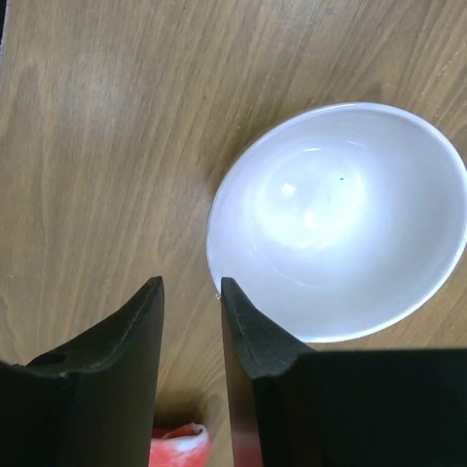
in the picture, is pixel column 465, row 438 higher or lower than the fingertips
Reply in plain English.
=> Pixel column 465, row 438 is lower in the picture.
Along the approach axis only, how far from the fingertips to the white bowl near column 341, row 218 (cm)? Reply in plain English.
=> Along where the gripper points, the separation between its tips and the white bowl near column 341, row 218 is 6.9cm.
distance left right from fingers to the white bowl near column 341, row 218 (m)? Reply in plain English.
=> The left/right displacement of the white bowl near column 341, row 218 relative to the tool tip is 0.084m to the right.
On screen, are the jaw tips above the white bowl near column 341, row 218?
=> No.
